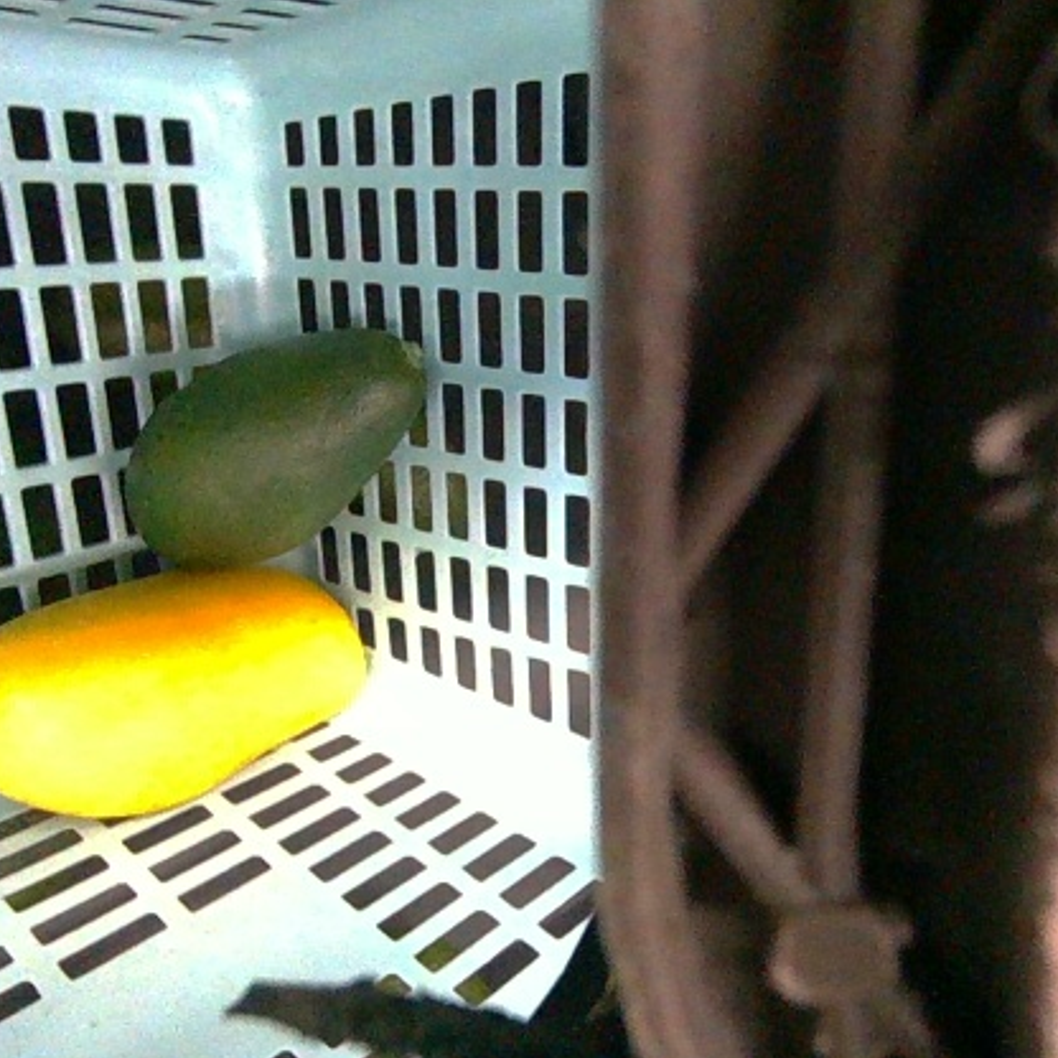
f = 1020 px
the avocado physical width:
5.3cm
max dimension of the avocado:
8.8cm
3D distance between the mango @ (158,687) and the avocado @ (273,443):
7.0cm
